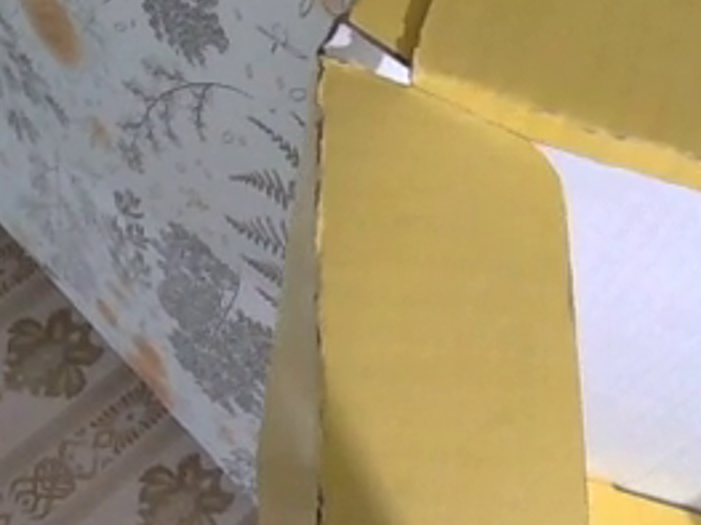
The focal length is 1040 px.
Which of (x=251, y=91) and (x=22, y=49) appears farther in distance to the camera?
(x=22, y=49)

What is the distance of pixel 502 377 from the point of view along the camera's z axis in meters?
0.105

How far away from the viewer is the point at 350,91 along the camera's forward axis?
0.353 ft

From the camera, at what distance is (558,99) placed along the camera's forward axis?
0.350 feet

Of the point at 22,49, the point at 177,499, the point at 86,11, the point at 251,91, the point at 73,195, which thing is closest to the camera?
the point at 251,91

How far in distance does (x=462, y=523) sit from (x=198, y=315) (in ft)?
1.428

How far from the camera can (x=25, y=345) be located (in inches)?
29.19

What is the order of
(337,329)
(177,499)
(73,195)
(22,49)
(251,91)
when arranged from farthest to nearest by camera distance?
(177,499)
(73,195)
(22,49)
(251,91)
(337,329)

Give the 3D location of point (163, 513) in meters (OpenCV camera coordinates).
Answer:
(-0.129, 0.175, 0.720)

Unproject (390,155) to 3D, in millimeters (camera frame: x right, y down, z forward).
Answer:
(4, -11, 107)

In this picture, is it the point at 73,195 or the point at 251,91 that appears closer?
the point at 251,91

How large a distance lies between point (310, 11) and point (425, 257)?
0.213m

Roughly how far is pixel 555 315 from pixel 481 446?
0.017m

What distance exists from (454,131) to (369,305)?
0.073 feet

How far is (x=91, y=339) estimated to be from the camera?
755 millimetres

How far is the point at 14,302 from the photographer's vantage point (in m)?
0.751

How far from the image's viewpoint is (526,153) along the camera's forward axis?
11.3cm

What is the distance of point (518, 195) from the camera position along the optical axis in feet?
0.365

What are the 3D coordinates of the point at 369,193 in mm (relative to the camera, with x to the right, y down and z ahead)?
(2, -7, 104)

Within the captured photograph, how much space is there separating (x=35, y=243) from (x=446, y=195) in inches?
23.09

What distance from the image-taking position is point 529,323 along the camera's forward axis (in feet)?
0.355

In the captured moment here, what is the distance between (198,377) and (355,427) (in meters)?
0.496
